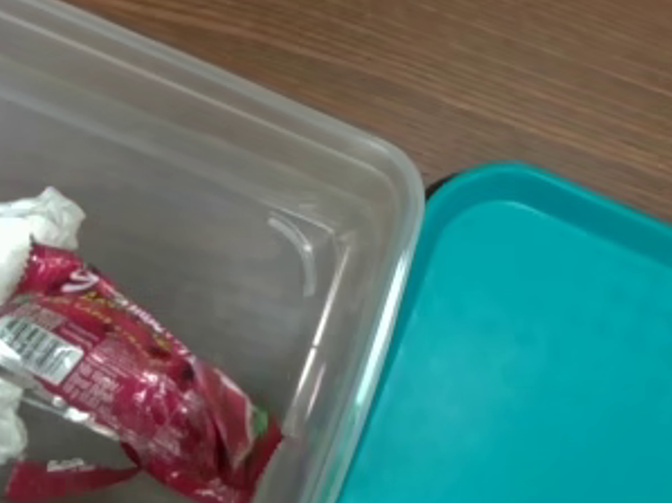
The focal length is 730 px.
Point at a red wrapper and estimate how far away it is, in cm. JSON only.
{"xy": [68, 337], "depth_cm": 25.0}
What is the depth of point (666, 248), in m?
0.352
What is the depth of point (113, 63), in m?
0.235
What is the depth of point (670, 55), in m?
0.368
